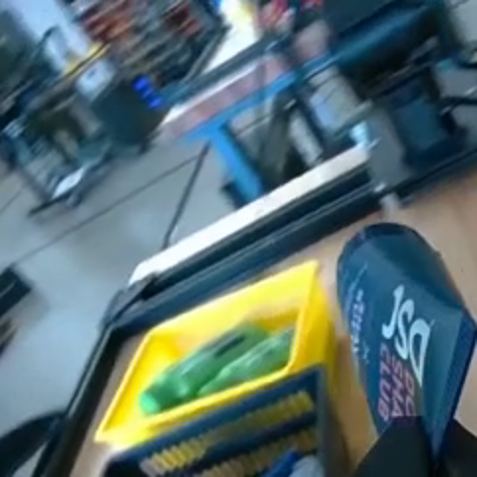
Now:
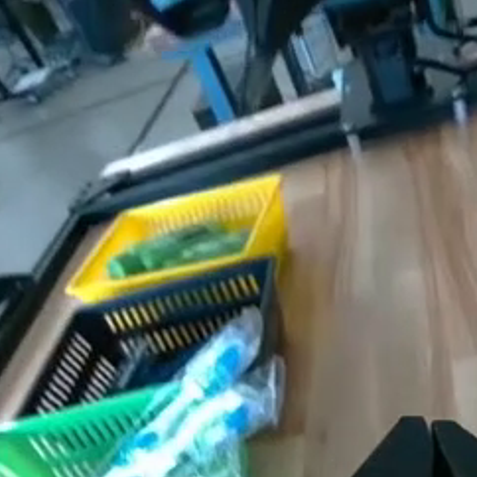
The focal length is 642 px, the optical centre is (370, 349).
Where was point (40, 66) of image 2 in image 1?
[75, 168]
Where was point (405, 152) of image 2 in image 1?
[450, 205]
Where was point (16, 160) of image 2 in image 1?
[65, 261]
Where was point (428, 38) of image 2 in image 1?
[451, 74]
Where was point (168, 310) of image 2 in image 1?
[214, 443]
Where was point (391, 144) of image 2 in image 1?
[432, 198]
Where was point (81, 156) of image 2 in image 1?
[123, 246]
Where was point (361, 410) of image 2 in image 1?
out of view
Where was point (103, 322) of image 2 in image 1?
[142, 469]
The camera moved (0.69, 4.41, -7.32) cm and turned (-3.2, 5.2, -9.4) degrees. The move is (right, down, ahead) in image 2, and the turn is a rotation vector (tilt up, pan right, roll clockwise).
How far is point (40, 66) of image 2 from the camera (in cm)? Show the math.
Match in image 1: (75, 168)
Lens distortion: small
Corrected for the turn = (75, 168) rotated by (3.2, -5.2, 9.4) degrees = (34, 65)
Disparity in x = 34 - 40 = -6 px, too small to triangulate
Estimated depth ~ 497.6 cm
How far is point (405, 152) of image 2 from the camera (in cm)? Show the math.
Match in image 1: (450, 205)
Lens distortion: small
Corrected for the turn = (450, 205) rotated by (3.2, -5.2, 9.4) degrees = (418, 179)
Disparity in y = 179 - 152 = 27 px
Pixels from centre = 179 - 349 = -170 px
Depth = (focal length * move down - pixels from centre * move ahead) / disparity = (642 * 4.41 - (-170) * (-7.32)) / 27 = (2831.22 - 1244.4) / 27 = 1586.82 / 27 = 58.8 cm
